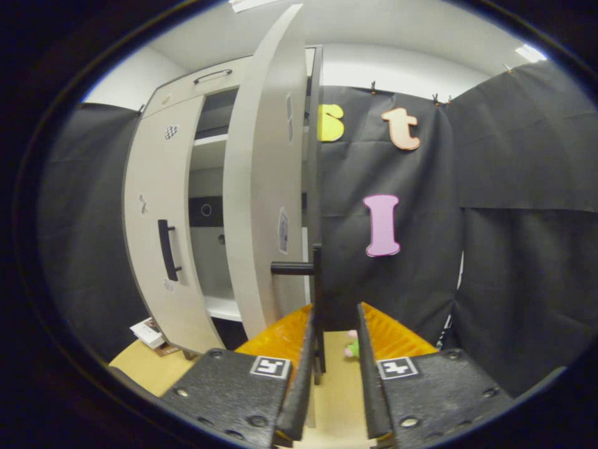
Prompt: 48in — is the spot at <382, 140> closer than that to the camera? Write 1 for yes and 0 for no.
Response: 1

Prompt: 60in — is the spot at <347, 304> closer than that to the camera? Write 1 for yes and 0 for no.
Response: 1

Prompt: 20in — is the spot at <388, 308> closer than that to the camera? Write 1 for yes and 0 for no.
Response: 0

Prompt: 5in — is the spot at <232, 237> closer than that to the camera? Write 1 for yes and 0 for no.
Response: 1

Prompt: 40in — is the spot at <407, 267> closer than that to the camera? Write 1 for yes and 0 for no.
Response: 1

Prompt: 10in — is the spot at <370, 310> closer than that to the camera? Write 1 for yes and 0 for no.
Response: 1

